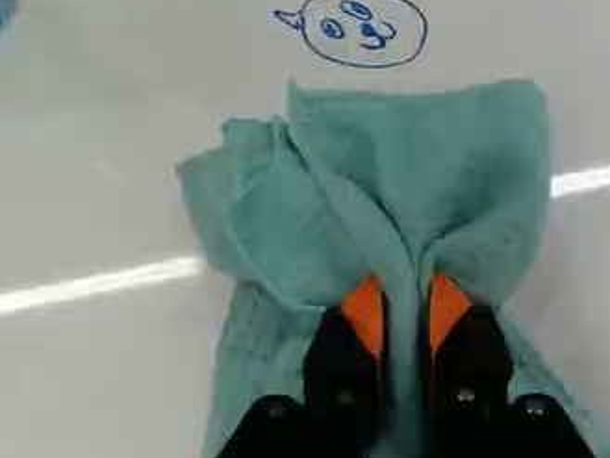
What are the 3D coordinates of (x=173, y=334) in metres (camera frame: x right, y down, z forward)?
(-0.063, 0.052, 0.240)

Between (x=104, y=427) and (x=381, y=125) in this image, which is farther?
(x=104, y=427)

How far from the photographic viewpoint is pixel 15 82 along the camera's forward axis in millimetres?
344

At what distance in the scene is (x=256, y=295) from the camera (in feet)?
0.630

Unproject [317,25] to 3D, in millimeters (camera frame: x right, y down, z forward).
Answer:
(9, -133, 291)

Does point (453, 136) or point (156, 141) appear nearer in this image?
point (453, 136)

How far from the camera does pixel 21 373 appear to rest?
0.257 meters

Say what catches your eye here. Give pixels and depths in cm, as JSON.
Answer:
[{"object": "blue cat-face doodle", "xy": [362, 30], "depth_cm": 27.9}, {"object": "green towel", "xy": [416, 156], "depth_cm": 17.0}]

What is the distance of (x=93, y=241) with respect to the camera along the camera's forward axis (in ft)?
0.903

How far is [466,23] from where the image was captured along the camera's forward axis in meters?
0.259

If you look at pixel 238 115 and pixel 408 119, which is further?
pixel 238 115

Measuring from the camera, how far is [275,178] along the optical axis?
0.614ft

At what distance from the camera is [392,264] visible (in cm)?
15.3

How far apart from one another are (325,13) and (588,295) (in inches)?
9.29

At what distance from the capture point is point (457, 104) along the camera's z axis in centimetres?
17.4

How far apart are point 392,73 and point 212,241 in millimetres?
147

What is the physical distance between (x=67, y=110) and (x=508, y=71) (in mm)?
279

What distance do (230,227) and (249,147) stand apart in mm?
37
